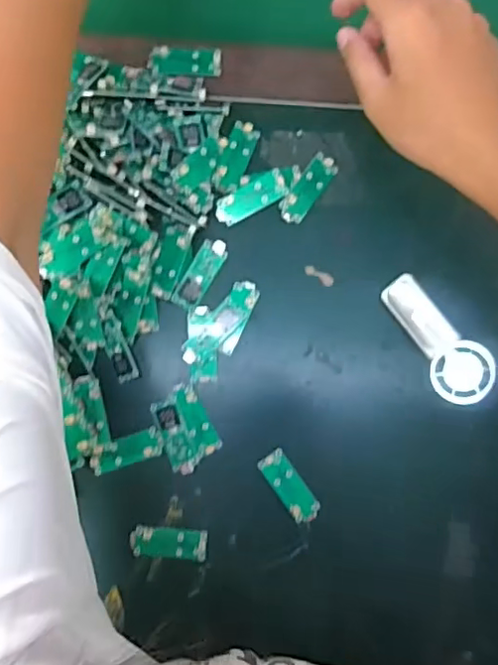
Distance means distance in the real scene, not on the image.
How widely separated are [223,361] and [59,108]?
185 mm

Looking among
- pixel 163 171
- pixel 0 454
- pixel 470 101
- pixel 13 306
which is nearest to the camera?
pixel 0 454

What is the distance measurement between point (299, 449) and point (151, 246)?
0.580 ft

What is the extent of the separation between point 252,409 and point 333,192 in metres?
0.165

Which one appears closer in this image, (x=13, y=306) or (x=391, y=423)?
(x=13, y=306)

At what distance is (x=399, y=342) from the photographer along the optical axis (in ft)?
1.298

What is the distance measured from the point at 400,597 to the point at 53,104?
0.387m

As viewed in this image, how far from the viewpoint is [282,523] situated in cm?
38.6

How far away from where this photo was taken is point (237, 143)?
1.352 ft

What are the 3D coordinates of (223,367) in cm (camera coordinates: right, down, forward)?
(-1.8, 2.5, 40.0)

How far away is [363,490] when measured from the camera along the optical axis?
1.358 ft

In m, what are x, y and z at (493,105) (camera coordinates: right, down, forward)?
(0.130, -0.120, 0.310)

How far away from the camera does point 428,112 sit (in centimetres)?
31.5

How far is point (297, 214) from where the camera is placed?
1.342 ft

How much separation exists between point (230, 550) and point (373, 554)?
109 mm

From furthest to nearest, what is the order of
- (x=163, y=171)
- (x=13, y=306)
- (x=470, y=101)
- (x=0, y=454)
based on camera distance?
(x=163, y=171), (x=470, y=101), (x=13, y=306), (x=0, y=454)

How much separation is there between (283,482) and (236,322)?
11.5 cm

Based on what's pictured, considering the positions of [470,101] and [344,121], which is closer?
[470,101]

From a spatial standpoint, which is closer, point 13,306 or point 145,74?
point 13,306

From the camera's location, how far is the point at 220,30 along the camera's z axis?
44.3cm

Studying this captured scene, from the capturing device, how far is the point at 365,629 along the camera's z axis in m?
0.410

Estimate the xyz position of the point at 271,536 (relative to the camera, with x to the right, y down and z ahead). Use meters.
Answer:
(0.015, 0.138, 0.386)

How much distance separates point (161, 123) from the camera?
0.407 meters
